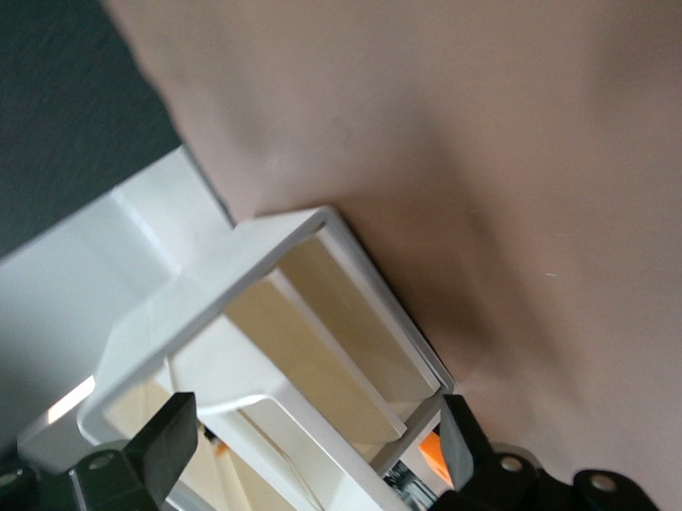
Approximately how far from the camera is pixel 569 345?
0.914 feet

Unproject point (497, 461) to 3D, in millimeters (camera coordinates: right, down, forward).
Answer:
(39, 52, 105)

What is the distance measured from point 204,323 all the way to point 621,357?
0.315 metres

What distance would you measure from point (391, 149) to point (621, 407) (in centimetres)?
23.7

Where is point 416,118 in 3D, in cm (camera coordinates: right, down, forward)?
(4.3, -8.6, 24.9)

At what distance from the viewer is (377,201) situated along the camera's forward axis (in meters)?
0.355

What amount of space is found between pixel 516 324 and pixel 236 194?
1.789ft

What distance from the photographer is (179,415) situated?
0.444 feet

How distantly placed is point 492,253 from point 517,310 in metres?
0.053

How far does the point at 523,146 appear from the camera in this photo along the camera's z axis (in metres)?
0.203

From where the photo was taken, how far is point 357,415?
0.532 m

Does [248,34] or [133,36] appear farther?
[133,36]

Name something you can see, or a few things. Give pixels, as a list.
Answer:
- white drawer (266, 319)

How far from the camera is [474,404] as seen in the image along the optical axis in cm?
50.3

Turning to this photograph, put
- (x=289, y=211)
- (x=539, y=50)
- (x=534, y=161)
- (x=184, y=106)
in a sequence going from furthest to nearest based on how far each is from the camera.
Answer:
(x=184, y=106), (x=289, y=211), (x=534, y=161), (x=539, y=50)

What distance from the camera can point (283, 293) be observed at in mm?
397

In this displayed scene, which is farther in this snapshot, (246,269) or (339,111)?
(246,269)

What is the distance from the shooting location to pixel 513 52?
17.6cm
